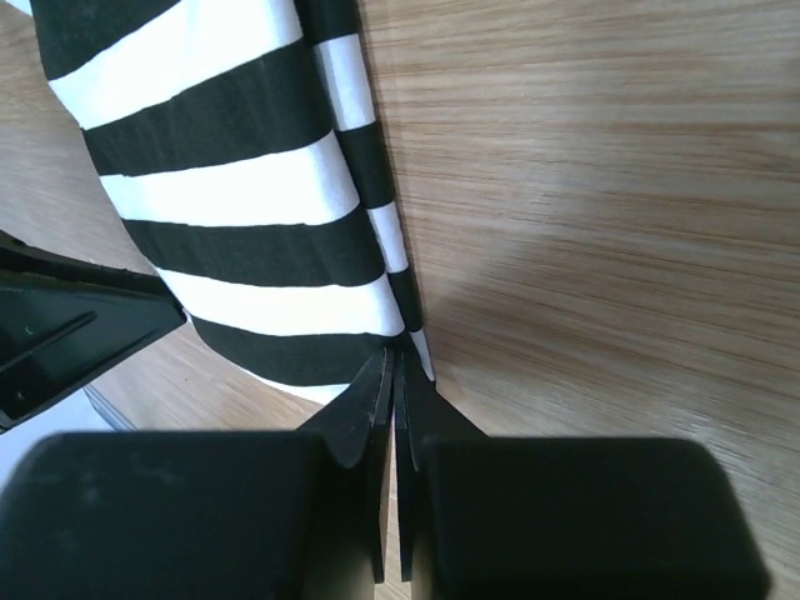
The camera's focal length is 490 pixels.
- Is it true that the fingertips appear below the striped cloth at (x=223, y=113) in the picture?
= yes
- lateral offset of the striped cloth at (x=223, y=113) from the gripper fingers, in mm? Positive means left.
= +43
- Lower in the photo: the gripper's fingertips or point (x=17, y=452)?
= point (x=17, y=452)
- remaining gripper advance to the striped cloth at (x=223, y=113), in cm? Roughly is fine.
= 3
